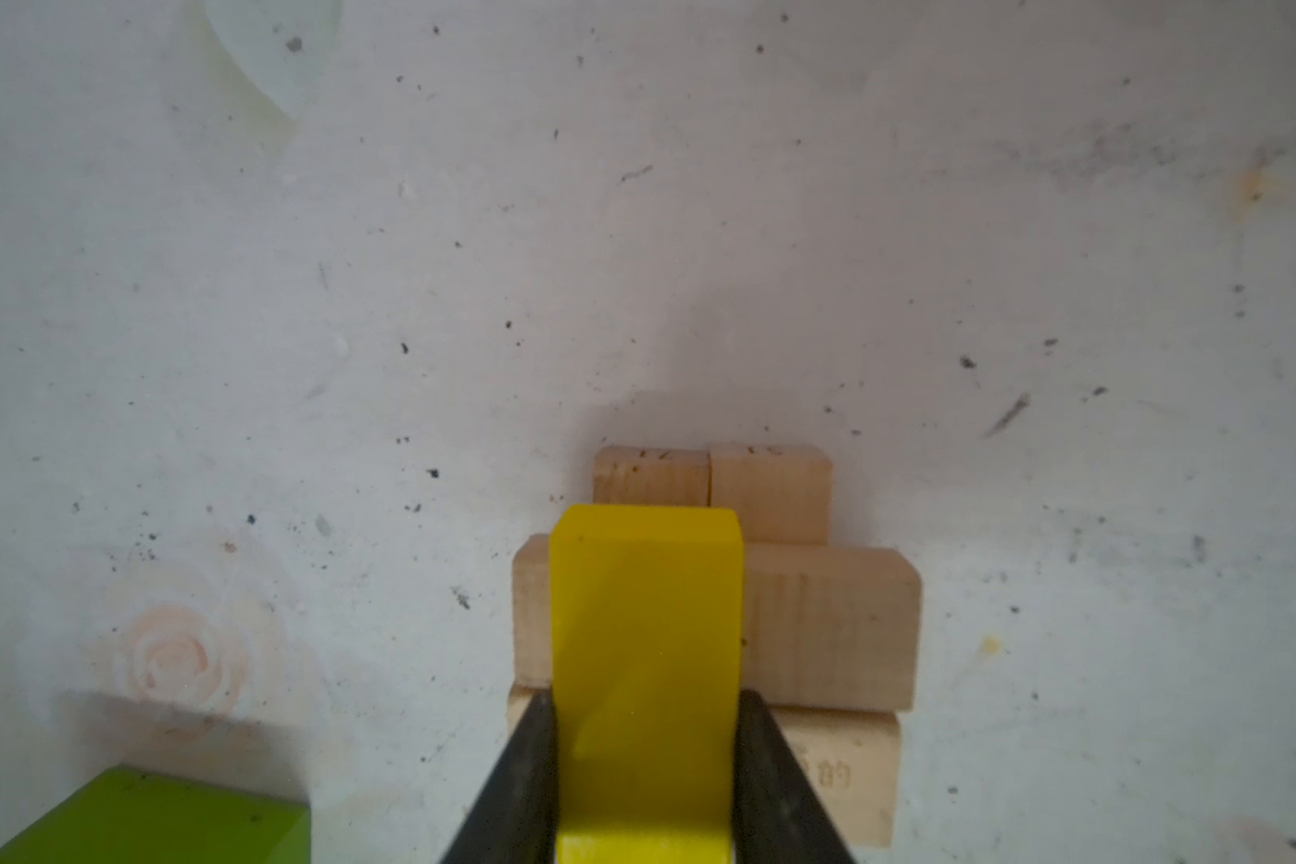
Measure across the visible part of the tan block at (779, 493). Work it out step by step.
True size ≈ 2.4 cm
Edge pixels: (710, 492), (831, 495)
Apparent size = √((831 − 710)² + (495 − 492)²) = 121 px
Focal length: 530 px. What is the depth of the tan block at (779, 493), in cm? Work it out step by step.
Distance = focal length × true size / apparent size = 530 × 2.4 / 121 = 10.5 cm
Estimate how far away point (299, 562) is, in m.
0.137
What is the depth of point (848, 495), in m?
0.121
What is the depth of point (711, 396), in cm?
12.1
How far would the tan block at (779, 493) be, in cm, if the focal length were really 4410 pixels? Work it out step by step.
Distance = focal length × true size / apparent size = 4410 × 2.4 / 121 = 87.5 cm
